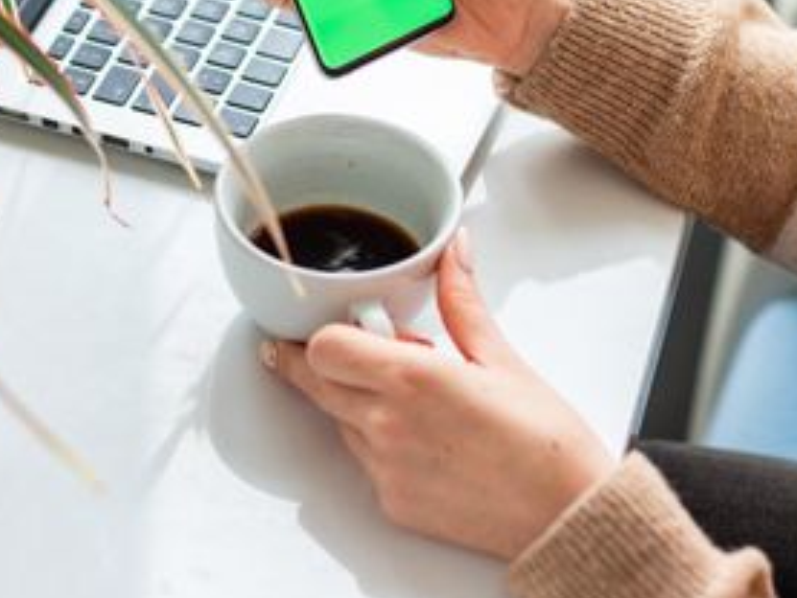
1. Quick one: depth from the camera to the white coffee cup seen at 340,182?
1.17 m
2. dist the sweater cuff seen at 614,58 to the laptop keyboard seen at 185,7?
0.18 m
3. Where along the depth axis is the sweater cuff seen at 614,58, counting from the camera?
1.23 m
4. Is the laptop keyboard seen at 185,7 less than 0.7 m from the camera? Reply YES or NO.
NO
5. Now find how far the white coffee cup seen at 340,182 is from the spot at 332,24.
0.07 m
